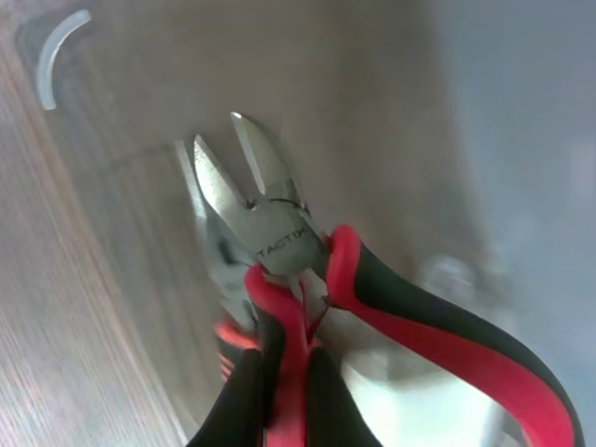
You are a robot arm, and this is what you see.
### Depth estimate for the surface at <410, 73>, please. Use inches.
about 6.7 inches

### camera to the surface at <67, 158> distance pls
Use inches.
about 6.1 inches

### How far is the surface at <450, 40> from me, looking through this camera, in inches?
about 6.7 inches

